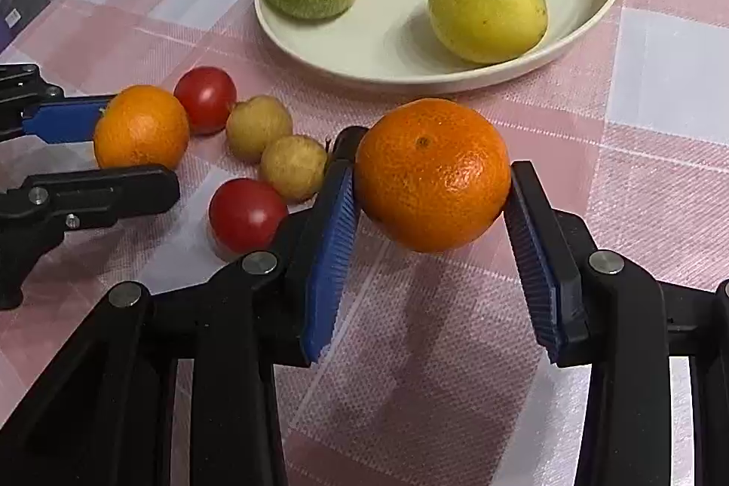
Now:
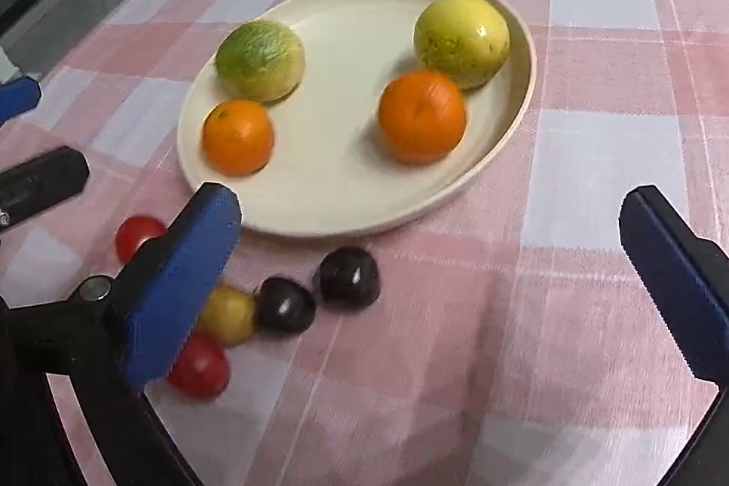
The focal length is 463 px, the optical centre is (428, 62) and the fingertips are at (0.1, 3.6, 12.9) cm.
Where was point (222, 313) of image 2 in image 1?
[291, 163]
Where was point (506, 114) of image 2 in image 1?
[591, 6]
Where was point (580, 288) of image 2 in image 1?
[662, 170]
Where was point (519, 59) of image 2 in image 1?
out of view
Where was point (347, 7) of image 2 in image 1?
out of view
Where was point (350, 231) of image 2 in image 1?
[428, 82]
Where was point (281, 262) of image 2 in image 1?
[356, 114]
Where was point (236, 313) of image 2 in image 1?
[307, 164]
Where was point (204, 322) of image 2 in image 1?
[270, 174]
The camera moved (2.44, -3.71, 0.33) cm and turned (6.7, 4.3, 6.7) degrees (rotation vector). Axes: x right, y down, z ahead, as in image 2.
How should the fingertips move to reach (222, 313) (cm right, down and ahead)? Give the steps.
Match in image 1: (291, 163)
Lens distortion: too large to triangulate
Estimated depth ≈ 14.6 cm
Right of the camera ≈ -7.9 cm
Down from the camera ≈ 9.7 cm
From the fingertips = (right, down, depth) - fingertips = (-7.9, 9.7, 14.6) - (0.1, 3.6, 12.9) = (-8.0, 6.1, 1.7) cm
Between the fingers? no
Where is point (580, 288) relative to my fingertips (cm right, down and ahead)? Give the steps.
Match in image 1: (662, 170)
Lens distortion: too large to triangulate
Estimated depth ≈ 15.5 cm
Right of the camera ≈ 5.8 cm
Down from the camera ≈ 8.7 cm
From the fingertips = (right, down, depth) - fingertips = (5.8, 8.7, 15.5) - (0.1, 3.6, 12.9) = (5.7, 5.1, 2.6) cm
Between the fingers? no
